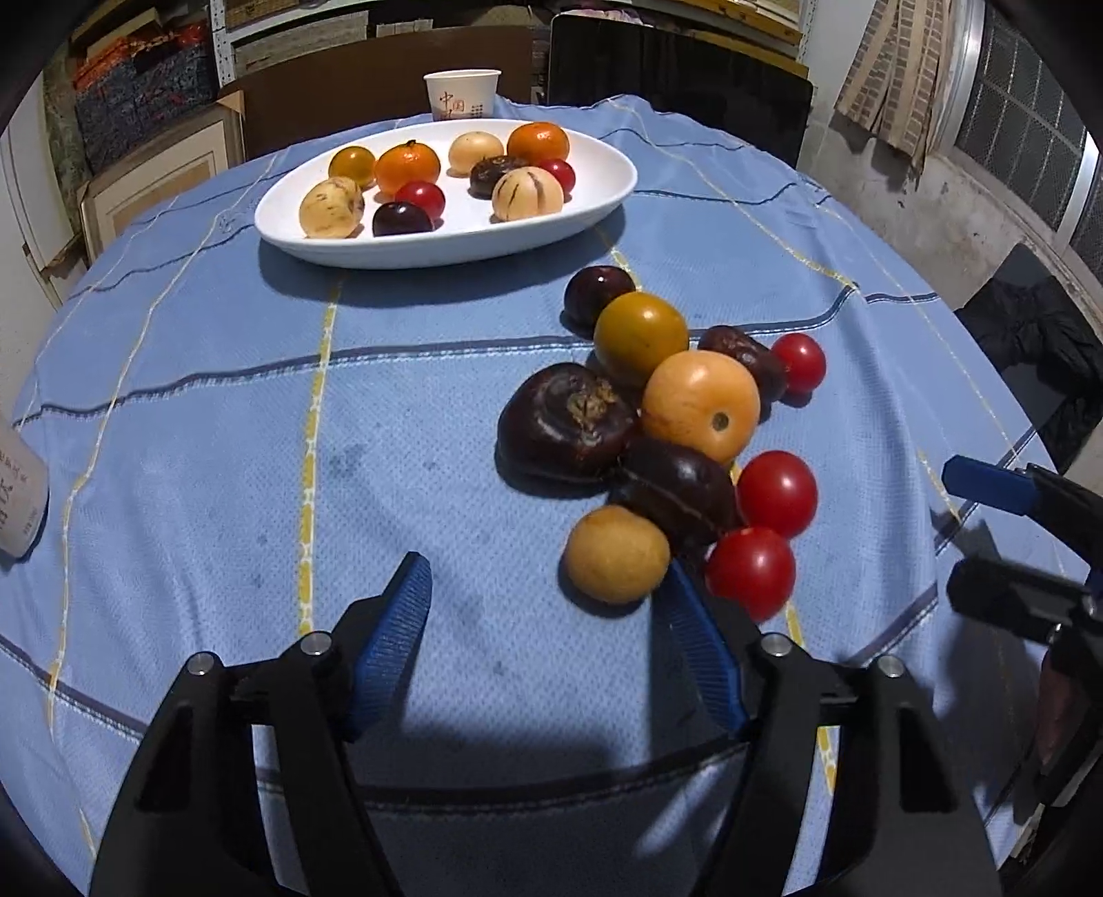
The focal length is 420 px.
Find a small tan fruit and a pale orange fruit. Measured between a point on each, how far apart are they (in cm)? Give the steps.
Small tan fruit: pixel (615, 554), depth ≈ 10.8 cm
Pale orange fruit: pixel (702, 404), depth ≈ 12.8 cm
Gap across the image ≈ 5.2 cm
Depth gap = 12.8 − 10.8 = 2.0 cm
Total distance = √(gap across the image² + depth gap²) = √(5.2² + 2.0²) = 5.6 cm
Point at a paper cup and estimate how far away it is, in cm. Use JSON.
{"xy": [462, 94], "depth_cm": 27.6}
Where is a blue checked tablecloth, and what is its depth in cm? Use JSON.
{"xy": [207, 428], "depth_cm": 14.3}
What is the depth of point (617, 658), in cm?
11.4
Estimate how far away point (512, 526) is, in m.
0.135
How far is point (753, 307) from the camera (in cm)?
21.4
